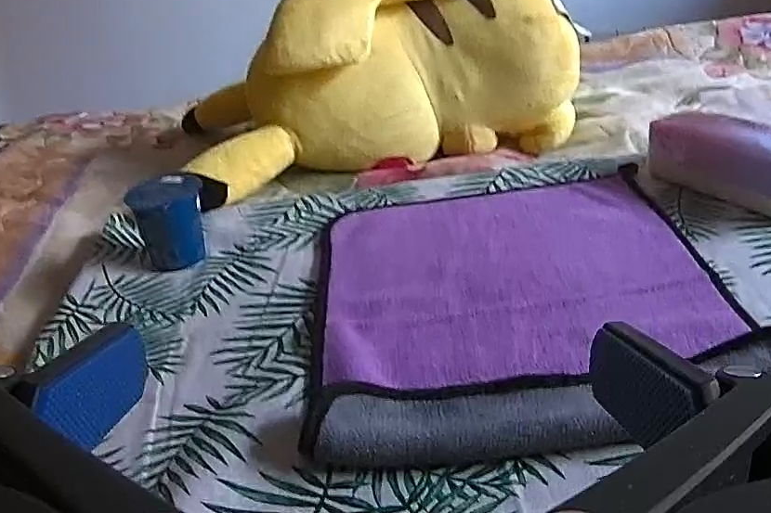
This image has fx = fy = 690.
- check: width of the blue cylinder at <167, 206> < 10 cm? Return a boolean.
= True
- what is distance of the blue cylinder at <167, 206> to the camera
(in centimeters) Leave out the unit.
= 56.0
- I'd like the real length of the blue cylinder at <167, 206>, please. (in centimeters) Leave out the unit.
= 8.3
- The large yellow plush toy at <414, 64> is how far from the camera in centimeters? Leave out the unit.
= 77.7
